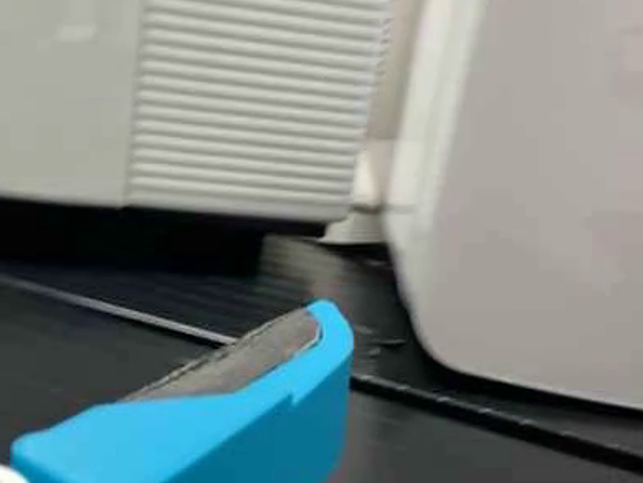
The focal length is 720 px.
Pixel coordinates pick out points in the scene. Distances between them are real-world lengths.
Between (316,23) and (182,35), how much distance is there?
64 millimetres

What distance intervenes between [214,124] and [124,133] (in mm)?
44

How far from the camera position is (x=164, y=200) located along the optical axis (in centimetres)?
36.2

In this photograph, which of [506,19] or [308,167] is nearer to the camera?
[506,19]

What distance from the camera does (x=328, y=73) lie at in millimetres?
354

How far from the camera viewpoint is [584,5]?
0.267m

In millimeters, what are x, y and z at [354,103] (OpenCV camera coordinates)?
(16, -69, 362)

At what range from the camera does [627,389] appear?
32.0 cm

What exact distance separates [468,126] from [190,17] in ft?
0.457

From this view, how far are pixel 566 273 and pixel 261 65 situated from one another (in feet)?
0.543

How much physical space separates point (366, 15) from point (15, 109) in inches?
6.80

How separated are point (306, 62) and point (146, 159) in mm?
92

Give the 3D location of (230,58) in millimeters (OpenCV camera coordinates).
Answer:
(-44, -88, 342)

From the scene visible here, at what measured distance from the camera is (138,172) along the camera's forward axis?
353mm

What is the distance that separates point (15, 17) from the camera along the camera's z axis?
0.316 meters

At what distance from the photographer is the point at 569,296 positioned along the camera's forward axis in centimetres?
31.0

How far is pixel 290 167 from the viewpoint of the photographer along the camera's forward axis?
37.0cm

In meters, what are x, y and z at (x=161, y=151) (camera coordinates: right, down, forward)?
(-0.080, -0.045, 0.352)

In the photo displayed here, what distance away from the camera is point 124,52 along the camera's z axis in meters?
0.330
